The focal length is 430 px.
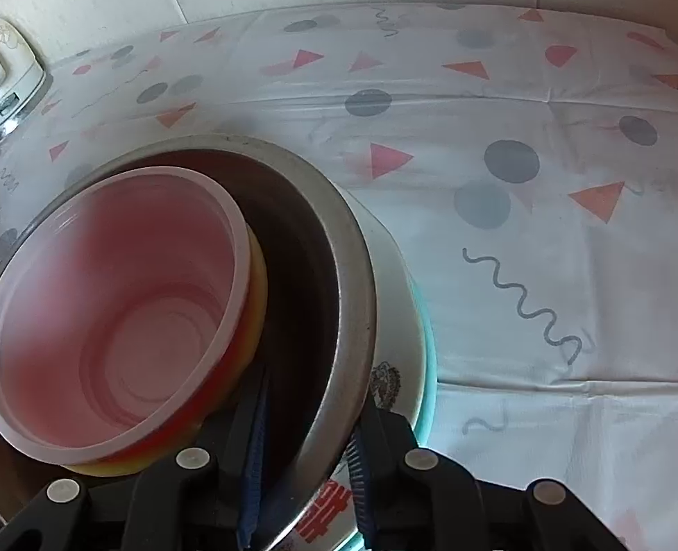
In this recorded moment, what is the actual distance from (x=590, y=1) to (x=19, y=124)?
65.7 cm

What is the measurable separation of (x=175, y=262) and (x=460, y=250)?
0.127 meters

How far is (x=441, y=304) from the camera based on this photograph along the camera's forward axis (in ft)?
0.593

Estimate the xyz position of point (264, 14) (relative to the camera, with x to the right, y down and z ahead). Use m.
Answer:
(-0.072, -0.268, 0.374)

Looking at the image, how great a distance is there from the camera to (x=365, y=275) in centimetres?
11.5

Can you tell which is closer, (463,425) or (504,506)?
(504,506)

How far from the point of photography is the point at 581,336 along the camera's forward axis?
161 millimetres

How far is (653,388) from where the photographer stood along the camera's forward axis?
0.463ft

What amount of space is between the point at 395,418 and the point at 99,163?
11.85 inches

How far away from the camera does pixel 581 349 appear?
158 millimetres

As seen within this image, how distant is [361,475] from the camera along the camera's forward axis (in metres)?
0.081

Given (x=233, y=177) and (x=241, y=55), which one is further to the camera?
(x=241, y=55)

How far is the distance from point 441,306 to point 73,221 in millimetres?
162

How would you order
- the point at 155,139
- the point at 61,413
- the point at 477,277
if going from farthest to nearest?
the point at 155,139 → the point at 477,277 → the point at 61,413

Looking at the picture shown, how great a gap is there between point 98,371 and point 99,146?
0.746 ft

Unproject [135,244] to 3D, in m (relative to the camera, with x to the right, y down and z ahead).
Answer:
(-0.085, -0.013, 0.164)

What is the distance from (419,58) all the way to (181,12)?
303mm

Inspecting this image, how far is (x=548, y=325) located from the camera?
16.6cm

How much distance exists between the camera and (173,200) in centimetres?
15.2

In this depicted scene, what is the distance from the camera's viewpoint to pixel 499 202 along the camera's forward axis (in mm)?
202

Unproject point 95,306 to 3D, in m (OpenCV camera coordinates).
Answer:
(-0.105, 0.014, 0.164)

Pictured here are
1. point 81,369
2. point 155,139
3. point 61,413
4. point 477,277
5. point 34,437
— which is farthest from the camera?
point 155,139

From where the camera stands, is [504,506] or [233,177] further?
[233,177]
